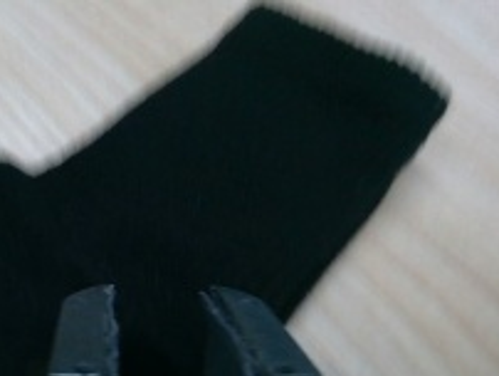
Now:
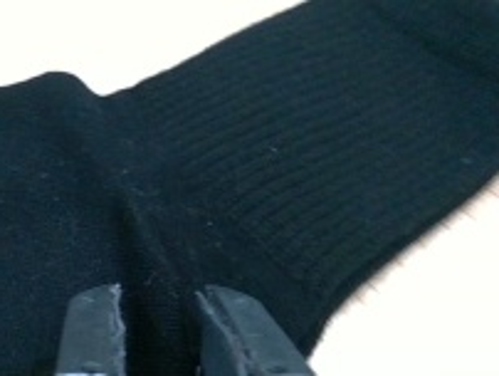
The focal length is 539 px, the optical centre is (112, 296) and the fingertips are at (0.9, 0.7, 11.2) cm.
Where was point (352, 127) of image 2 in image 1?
[260, 164]
